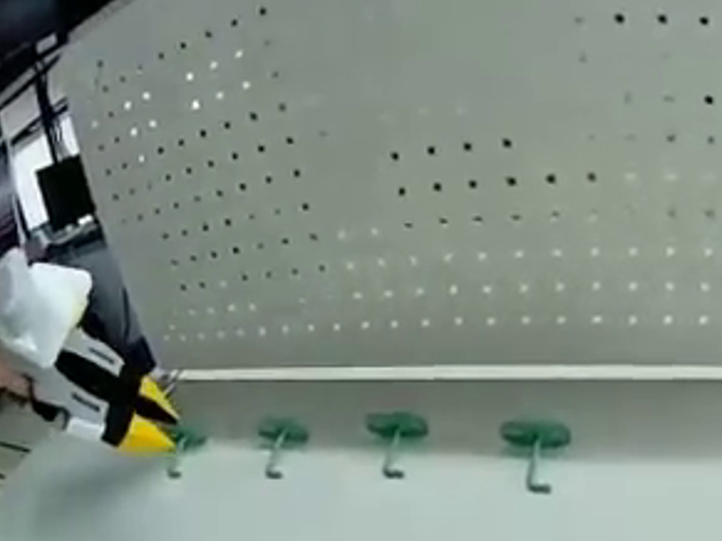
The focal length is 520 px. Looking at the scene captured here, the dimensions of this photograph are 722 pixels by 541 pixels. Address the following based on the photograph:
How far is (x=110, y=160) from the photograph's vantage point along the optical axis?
45.7 centimetres

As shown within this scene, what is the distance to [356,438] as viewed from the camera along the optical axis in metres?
0.364

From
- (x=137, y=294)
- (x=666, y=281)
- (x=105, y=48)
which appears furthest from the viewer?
(x=137, y=294)

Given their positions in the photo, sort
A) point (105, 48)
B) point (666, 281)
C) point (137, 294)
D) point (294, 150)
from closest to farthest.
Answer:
point (666, 281) → point (294, 150) → point (105, 48) → point (137, 294)

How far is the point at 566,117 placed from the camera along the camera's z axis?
0.301 meters

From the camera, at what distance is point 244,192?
414 mm

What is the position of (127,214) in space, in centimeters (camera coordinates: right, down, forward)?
(-22.6, -6.4, 47.4)

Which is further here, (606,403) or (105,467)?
(105,467)

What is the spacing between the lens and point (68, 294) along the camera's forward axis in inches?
12.82

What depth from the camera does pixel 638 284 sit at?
0.320m

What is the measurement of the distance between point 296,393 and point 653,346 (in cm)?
29.2

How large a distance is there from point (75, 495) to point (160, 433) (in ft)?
0.367

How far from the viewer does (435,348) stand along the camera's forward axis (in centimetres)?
40.3

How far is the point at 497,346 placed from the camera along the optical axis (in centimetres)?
38.2

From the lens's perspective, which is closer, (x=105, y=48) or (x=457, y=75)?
(x=457, y=75)

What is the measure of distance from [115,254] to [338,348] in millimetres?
261

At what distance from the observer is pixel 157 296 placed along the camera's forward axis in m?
0.503

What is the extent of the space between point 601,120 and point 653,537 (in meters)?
0.246

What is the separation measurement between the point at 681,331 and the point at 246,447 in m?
0.337

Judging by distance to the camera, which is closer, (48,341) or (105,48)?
(48,341)

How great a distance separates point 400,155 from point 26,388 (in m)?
0.312

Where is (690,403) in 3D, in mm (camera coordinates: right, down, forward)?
(225, 83, 301)

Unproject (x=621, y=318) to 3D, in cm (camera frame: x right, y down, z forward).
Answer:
(18.0, 2.9, 33.4)
